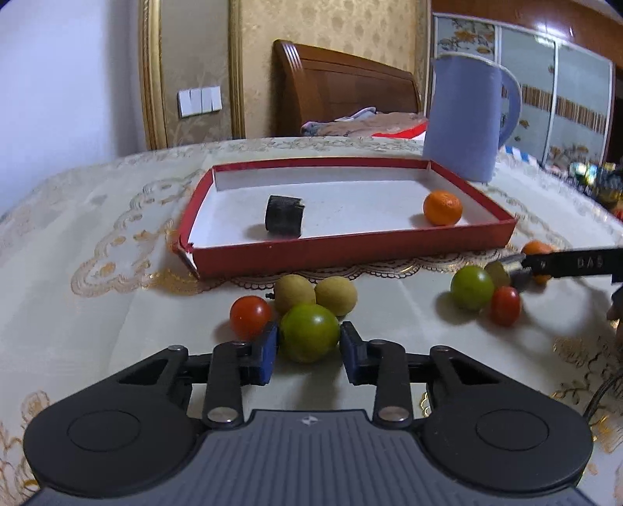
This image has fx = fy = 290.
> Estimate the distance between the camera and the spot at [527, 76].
2117 mm
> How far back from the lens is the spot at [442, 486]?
36 mm
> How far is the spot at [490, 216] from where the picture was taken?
288 mm
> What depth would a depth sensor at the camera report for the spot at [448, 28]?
2401 mm
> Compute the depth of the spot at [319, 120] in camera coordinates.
1252 mm
